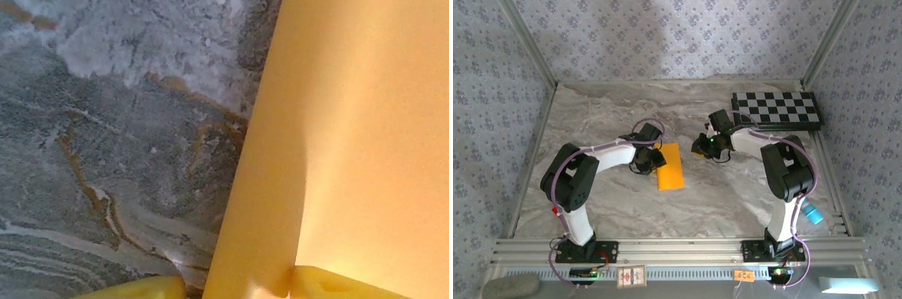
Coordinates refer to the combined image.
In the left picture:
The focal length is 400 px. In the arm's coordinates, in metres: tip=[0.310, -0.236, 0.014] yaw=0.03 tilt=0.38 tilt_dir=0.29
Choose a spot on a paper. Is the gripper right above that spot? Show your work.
Paper: at (402, 77)
Where the gripper would land: (229, 289)
Gap right in the image ≈ 0.040 m
Gap up in the image ≈ 0.047 m
Image right, in the arm's axes = (cos(yaw), sin(yaw)) = (cos(0.03), sin(0.03)) = (1.000, 0.030)
Image up, in the arm's axes = (-sin(yaw), cos(yaw)) = (-0.030, 1.000)
Move = gap right × image right + gap up × image up = 0.040 × (1.000, 0.030) + 0.047 × (-0.030, 1.000) = (0.039, 0.048) m
Goal = tip + move = (0.310, -0.236) + (0.039, 0.048) = (0.349, -0.188) m
Length of the move = √(0.039² + 0.048²) = 0.062 m
Lined up (within 0.02 m)? 0.062 ≥ 0.02, so no
